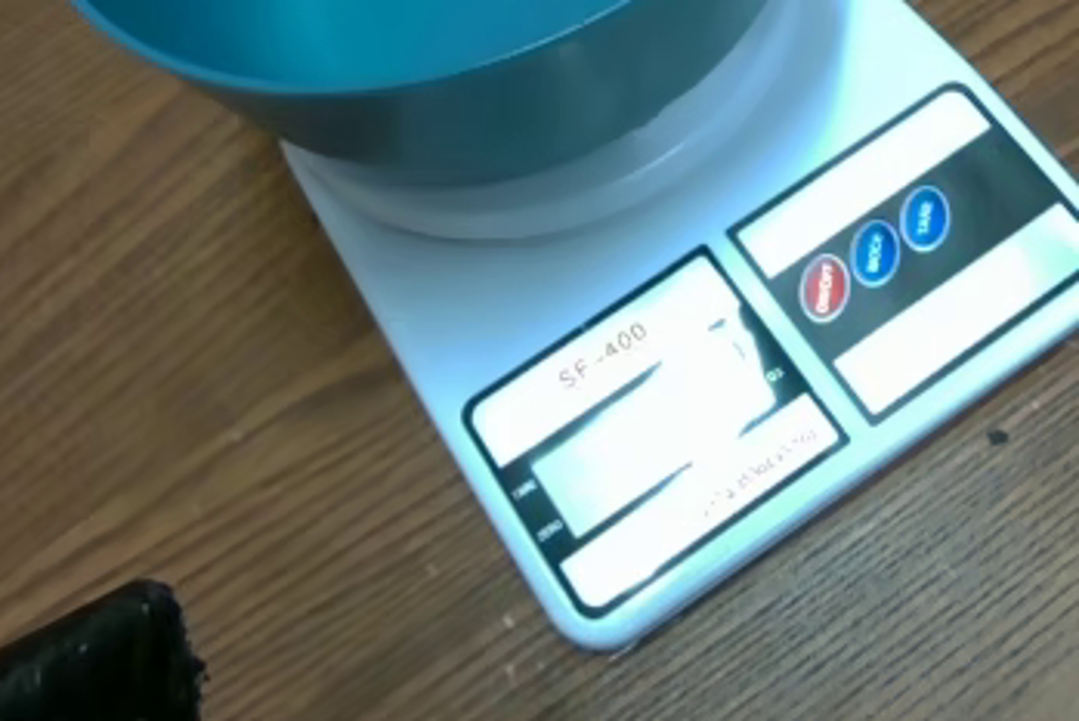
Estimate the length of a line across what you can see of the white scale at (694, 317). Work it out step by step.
True span ≈ 15.2 cm
Edge pixels: (430, 411), (987, 83)
Span in the image = √((987 - 430)² + (411 - 83)²) = 646 px
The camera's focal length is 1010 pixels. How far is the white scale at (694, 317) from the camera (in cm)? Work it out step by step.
Depth = focal length · true span / span in the image = 1010 · 15.2 / 646 = 23.8 cm
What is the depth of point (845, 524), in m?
0.23
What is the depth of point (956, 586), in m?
0.22
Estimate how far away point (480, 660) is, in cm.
22.4
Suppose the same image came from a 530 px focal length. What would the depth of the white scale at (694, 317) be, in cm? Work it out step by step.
Depth = focal length · true span / span in the image = 530 · 15.2 / 646 = 12.5 cm
